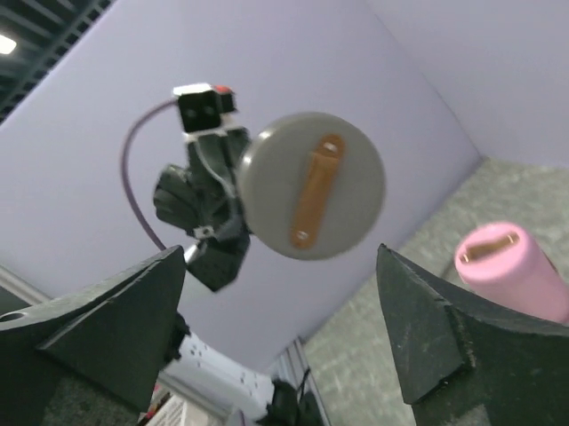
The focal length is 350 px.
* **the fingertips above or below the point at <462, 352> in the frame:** above
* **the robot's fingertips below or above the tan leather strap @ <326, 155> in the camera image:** below
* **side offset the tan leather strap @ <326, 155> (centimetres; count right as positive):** 2.8
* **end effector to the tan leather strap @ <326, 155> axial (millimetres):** 98
